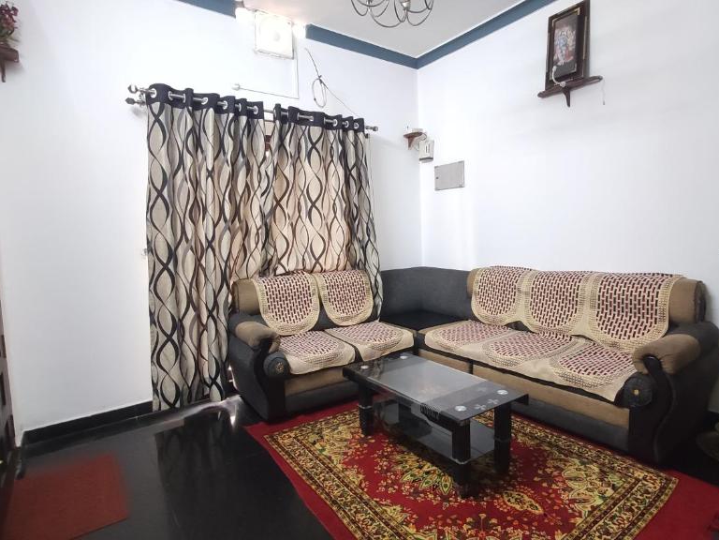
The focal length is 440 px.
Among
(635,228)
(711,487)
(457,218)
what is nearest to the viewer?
(711,487)

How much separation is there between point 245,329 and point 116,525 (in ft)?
3.90

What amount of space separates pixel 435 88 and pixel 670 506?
3.62 meters

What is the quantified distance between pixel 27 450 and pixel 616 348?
11.3 feet

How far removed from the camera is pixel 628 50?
8.54 ft

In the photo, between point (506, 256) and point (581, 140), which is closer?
point (581, 140)

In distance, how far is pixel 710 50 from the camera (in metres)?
2.24

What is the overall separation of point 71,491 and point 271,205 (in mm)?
2061

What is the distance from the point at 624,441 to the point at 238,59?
11.5ft

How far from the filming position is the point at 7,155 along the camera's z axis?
2675 millimetres

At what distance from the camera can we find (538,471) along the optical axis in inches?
79.9

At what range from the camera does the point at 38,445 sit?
2.73 meters

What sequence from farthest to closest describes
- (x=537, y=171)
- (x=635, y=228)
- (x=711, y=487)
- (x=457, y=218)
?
(x=457, y=218) → (x=537, y=171) → (x=635, y=228) → (x=711, y=487)

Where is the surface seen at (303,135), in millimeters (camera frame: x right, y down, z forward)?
(-428, -1062, 3529)

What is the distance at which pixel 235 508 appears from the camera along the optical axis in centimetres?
198

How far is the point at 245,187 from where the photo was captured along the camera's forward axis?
3.32m

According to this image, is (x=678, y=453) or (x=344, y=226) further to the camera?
(x=344, y=226)

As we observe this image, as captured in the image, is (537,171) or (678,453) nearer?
(678,453)

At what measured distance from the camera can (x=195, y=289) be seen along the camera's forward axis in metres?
3.15

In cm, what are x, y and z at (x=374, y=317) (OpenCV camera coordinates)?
(13, 40, 373)

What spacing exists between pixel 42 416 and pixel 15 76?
1970 millimetres

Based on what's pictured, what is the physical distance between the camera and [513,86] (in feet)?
10.9

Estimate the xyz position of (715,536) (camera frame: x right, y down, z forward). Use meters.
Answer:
(1.35, 1.01, 1.54)
